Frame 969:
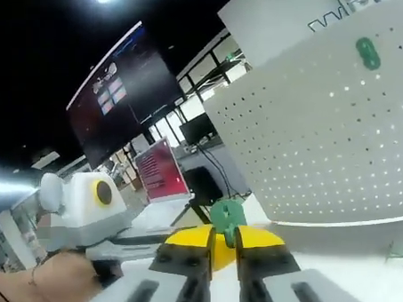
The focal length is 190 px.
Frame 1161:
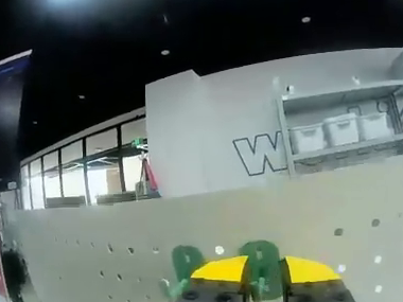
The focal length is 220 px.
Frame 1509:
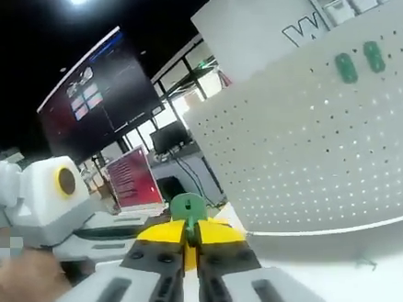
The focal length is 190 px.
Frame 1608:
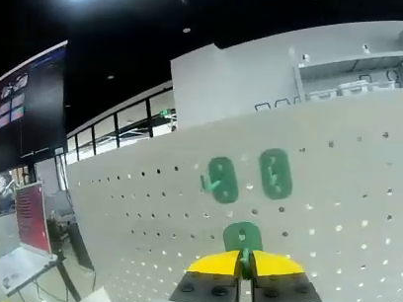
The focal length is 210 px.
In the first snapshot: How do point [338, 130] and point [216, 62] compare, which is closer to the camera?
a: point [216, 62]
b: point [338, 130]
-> b
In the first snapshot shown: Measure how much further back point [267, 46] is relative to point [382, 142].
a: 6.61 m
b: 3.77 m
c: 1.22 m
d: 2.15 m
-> d
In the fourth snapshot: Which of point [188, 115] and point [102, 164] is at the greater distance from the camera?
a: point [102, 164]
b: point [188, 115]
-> b
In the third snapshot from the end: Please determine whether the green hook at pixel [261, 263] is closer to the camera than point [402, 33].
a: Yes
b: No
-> a
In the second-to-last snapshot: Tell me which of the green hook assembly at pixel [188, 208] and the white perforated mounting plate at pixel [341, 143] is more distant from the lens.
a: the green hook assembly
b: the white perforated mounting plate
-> b
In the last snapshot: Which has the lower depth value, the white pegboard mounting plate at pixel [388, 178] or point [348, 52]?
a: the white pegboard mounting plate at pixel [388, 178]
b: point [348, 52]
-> a
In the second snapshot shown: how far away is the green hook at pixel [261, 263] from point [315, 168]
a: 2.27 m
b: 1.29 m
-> a
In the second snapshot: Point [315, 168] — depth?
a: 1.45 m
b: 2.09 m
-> b
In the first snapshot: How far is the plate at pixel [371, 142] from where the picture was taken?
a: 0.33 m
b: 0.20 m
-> b
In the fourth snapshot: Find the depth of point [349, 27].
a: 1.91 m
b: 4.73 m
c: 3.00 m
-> a
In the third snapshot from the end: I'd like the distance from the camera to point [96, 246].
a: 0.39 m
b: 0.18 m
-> b
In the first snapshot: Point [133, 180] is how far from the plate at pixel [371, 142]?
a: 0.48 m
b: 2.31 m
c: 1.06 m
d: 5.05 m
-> d
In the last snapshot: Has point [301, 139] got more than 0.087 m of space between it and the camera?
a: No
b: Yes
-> b
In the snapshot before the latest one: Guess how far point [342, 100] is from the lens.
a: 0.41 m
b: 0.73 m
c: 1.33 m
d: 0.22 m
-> d
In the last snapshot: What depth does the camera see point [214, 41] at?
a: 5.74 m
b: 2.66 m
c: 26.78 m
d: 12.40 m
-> b
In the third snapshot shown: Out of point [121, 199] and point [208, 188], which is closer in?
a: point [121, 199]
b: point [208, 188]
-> a
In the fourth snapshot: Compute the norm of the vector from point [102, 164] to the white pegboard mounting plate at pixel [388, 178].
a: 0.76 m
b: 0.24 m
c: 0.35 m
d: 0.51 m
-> c
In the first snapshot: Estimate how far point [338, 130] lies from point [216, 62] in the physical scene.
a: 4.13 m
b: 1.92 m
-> a
